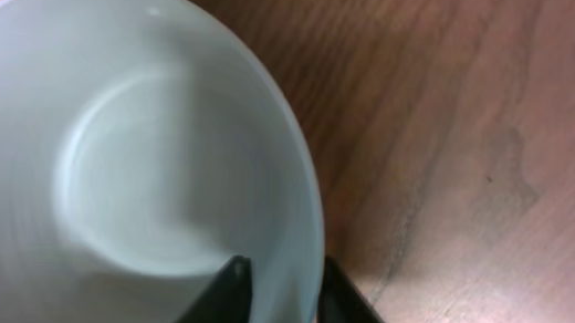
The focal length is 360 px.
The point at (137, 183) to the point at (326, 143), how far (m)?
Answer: Around 0.069 meters.
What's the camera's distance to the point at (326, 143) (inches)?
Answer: That's 4.6 inches.
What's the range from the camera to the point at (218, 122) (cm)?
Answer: It's 12.0 centimeters away.
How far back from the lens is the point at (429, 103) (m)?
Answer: I'd say 0.111 meters.
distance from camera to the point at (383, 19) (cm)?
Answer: Roughly 11.2 centimeters.
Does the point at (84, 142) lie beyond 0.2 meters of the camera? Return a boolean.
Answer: false
